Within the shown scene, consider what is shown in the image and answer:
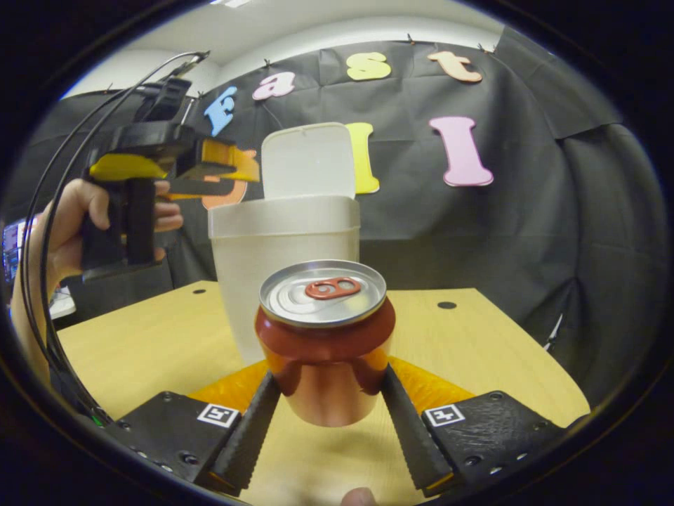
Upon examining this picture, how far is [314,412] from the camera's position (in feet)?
0.318

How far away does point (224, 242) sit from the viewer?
272 millimetres

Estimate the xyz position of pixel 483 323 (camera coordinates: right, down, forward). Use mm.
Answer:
(341, 182, 413)

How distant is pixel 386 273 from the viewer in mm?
721

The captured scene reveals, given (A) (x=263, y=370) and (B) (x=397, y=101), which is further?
(B) (x=397, y=101)

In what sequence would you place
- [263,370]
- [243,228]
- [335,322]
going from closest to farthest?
[335,322], [263,370], [243,228]

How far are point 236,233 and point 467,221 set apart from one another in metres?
0.642

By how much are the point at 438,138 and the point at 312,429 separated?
875mm

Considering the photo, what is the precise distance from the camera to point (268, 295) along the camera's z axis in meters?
0.090

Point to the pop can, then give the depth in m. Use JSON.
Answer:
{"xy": [324, 336], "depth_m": 0.078}

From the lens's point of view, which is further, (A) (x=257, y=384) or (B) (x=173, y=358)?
(B) (x=173, y=358)

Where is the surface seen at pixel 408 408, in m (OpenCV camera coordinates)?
(0.032, 0.077, 0.071)

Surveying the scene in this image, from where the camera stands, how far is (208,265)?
942 mm

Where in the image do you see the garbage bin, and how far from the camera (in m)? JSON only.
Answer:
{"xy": [284, 245], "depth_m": 0.257}

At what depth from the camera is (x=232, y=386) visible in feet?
0.289

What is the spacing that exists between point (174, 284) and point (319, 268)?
1297 mm

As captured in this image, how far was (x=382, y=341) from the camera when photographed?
8.6 centimetres

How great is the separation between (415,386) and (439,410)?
3.3 centimetres

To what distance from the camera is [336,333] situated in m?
0.079

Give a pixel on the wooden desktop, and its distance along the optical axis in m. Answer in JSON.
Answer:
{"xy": [498, 352], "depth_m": 0.293}
